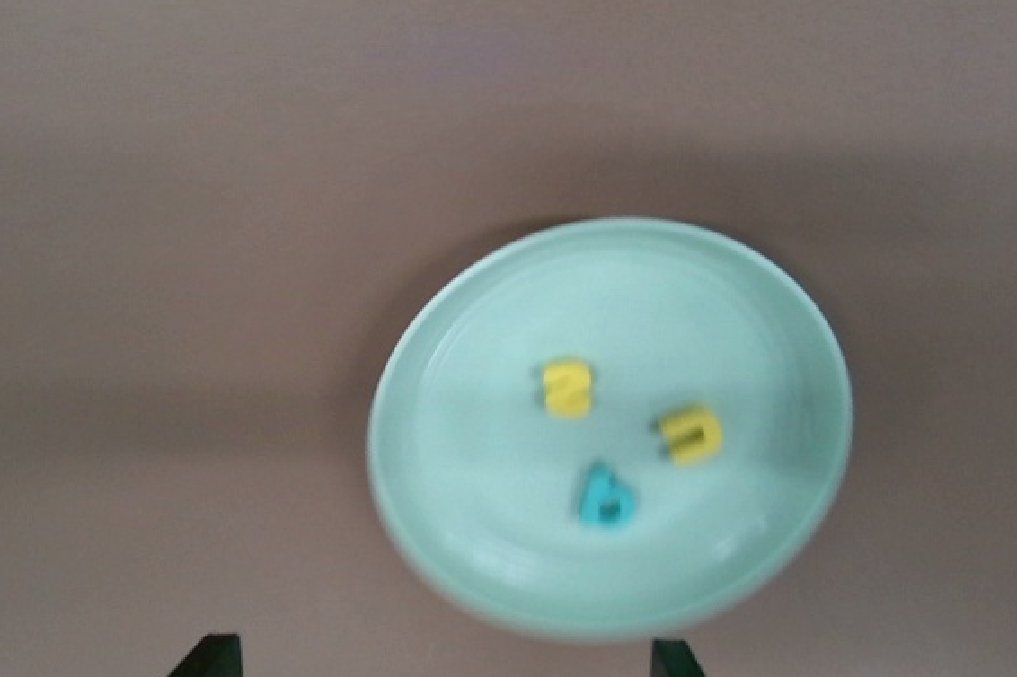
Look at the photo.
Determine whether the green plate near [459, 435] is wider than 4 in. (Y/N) Y.
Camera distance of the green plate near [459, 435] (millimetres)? Roughly 305 mm.
